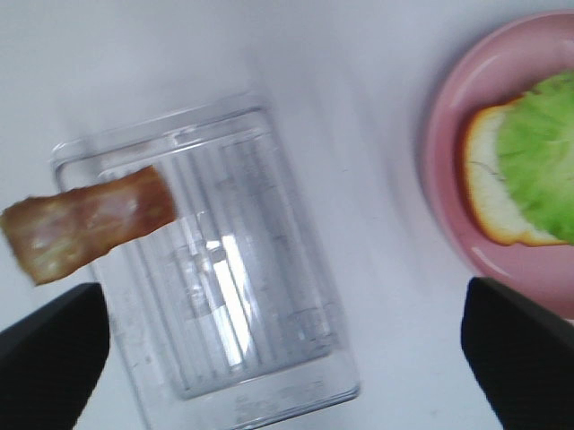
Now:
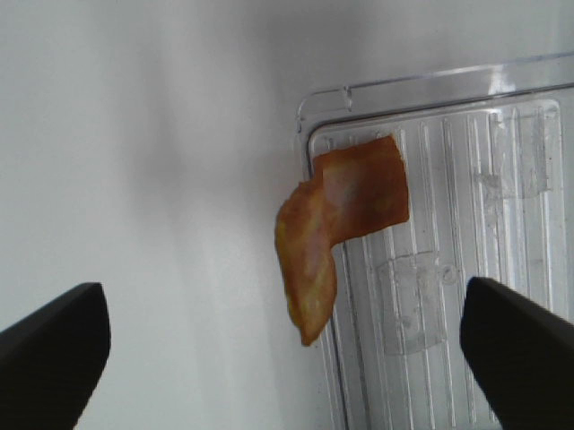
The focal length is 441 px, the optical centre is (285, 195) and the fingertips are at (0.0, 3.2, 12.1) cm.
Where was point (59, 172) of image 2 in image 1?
out of view
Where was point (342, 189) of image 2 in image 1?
[125, 205]
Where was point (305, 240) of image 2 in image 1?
[32, 227]
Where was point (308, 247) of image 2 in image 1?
[38, 232]
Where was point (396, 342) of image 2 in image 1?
[191, 308]
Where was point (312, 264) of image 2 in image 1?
[44, 242]
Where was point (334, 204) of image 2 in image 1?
[117, 216]
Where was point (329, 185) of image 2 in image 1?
[111, 203]
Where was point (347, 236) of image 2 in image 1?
[134, 237]
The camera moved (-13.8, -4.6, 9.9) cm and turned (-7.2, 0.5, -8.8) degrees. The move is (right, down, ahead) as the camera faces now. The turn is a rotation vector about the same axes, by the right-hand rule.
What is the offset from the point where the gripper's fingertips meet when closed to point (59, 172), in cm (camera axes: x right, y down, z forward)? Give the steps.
Same point in image 1: out of view, so can't triangulate
Estimated depth ≈ 21.0 cm
Right of the camera ≈ -10.6 cm
Down from the camera ≈ -1.1 cm
Offset = (right, down, depth) - fingertips = (-10.6, -1.1, 21.0) - (0.0, 3.2, 12.1) = (-10.6, -4.3, 8.9) cm
Is that point where the fingertips would close? no
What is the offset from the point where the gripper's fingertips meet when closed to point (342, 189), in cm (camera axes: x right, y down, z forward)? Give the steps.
Same point in image 1: (125, 205)
Lens distortion: small
Corrected for the turn = (125, 205) rotated by (7.2, -0.5, 8.8) degrees = (124, 124)
Shift in x = 124 - 342 = -218 px
Pixels from centre = 124 - 285 = -161 px
Depth = (focal length * move right - pixels from centre * move ahead) / shift = (441 * (-13.8) - (-161) * 9.9) / (-218) = (-6085.8 - (-1593.9)) / (-218) = -4491.9 / (-218) = 20.6 cm
Right of the camera = (x - centre x) * depth / focal length = (342 - 285) * 20.6 / 441 = 2.7 cm
Down from the camera = (y - centre y) * depth / focal length = (189 - 195) * 20.6 / 441 = -0.3 cm
Offset = (right, down, depth) - fingertips = (2.7, -0.3, 20.6) - (0.0, 3.2, 12.1) = (2.7, -3.5, 8.5) cm
Is that point where the fingertips would close? no
